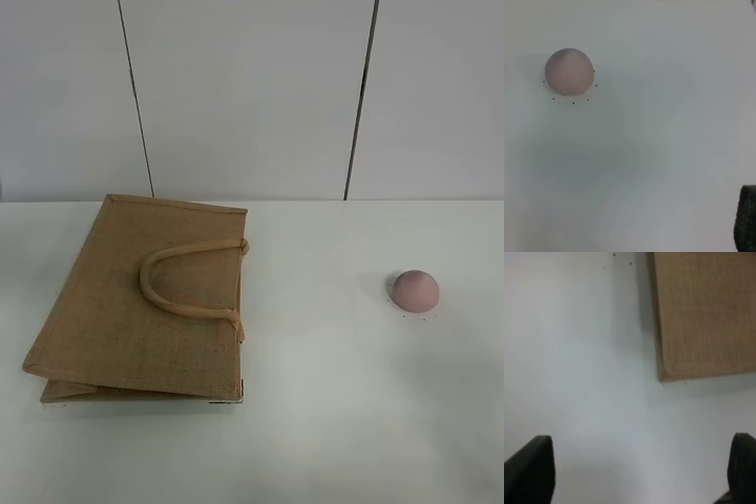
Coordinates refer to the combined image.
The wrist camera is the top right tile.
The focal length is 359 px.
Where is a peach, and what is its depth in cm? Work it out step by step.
Pixel: (570, 71)
Opposite edges: (545, 72), (593, 72)
Apparent size = 593 − 545 = 48 px
True size ≈ 6.6 cm
Distance = focal length × true size / apparent size = 359 × 6.6 / 48 = 49.4 cm
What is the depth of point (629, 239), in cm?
37.4
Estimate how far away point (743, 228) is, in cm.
12.6
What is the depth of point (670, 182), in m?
0.418
